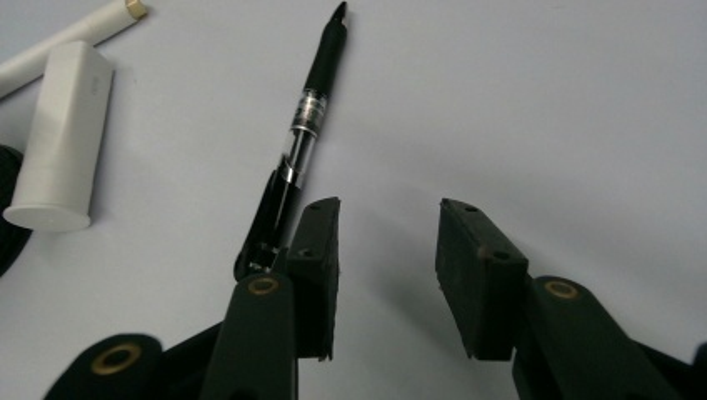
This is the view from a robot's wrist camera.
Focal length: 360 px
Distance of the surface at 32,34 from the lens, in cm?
20.9 cm or so.
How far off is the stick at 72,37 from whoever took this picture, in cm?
Depth: 18.9 cm.
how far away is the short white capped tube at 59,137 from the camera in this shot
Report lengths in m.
Its depth is about 0.152 m.
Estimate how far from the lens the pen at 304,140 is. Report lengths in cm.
It's 15.0 cm away.
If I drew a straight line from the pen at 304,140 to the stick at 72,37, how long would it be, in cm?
Somewhere around 14.6 cm.
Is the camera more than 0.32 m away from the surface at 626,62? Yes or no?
No.
